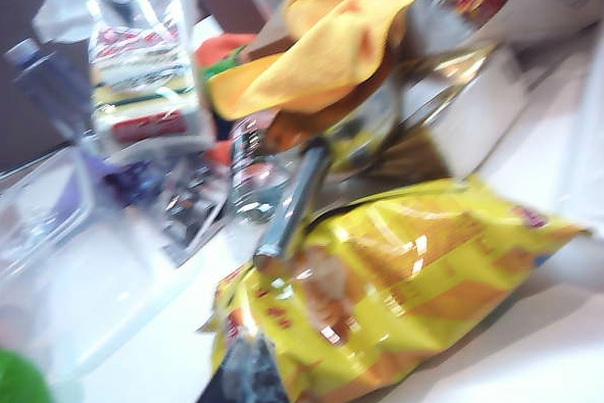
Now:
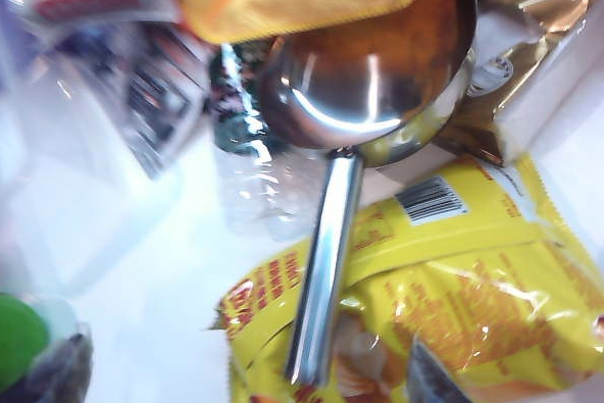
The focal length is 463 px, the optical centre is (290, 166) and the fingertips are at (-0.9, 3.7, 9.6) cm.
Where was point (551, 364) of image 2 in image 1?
[490, 258]
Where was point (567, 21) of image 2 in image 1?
[472, 69]
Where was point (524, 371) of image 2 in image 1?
[468, 269]
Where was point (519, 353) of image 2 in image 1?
[457, 249]
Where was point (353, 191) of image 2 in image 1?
[319, 167]
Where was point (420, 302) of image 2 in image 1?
[372, 228]
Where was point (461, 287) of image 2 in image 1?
[402, 212]
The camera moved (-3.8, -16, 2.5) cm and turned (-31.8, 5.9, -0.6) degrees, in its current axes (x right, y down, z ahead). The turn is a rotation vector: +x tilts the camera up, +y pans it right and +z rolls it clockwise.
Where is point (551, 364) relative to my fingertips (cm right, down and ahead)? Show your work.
Match in image 1: (490, 258)
Lens distortion: small
Corrected for the turn = (490, 258) rotated by (31.8, -5.9, 0.6) degrees = (443, -4)
Shift in y = -4 − 364 = -368 px
Pixels from centre = -4 − 166 = -170 px
Depth = (focal length × move down − pixels from centre × move ahead) ÷ shift = (463 × (-16) − (-170) × 2.5) ÷ (-368) = (-7408 − (-425)) ÷ (-368) = -6983 ÷ (-368) = 19.0 cm
Right of the camera = (x − centre x) × depth ÷ focal length = (551 − 290) × 19.0 ÷ 463 = 10.7 cm
Down from the camera = (y − centre y) × depth ÷ focal length = (364 − 166) × 19.0 ÷ 463 = 8.1 cm
From the fingertips = (right, down, depth) − fingertips = (10.7, 8.1, 19.0) − (-0.9, 3.7, 9.6) = (11.6, 4.4, 9.4) cm
Would the fingertips close on that exact spot? no
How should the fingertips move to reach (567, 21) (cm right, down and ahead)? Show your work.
Match in image 1: (472, 69)
Lens distortion: small
Corrected for the turn = (472, 69) rotated by (31.8, -5.9, 0.6) degrees = (472, -260)
Shift in y = -260 − 21 = -281 px
Pixels from centre = -260 − 166 = -426 px
Depth = (focal length × move down − pixels from centre × move ahead) ÷ shift = (463 × (-16) − (-426) × 2.5) ÷ (-281) = (-7408 − (-1065)) ÷ (-281) = -6343 ÷ (-281) = 22.6 cm
Right of the camera = (x − centre x) × depth ÷ focal length = (567 − 290) × 22.6 ÷ 463 = 13.5 cm
Down from the camera = (y − centre y) × depth ÷ focal length = (21 − 166) × 22.6 ÷ 463 = -7.1 cm
From the fingertips = (right, down, depth) − fingertips = (13.5, -7.1, 22.6) − (-0.9, 3.7, 9.6) = (14.4, -10.8, 13.0) cm
Would the fingertips close on that exact spot? no
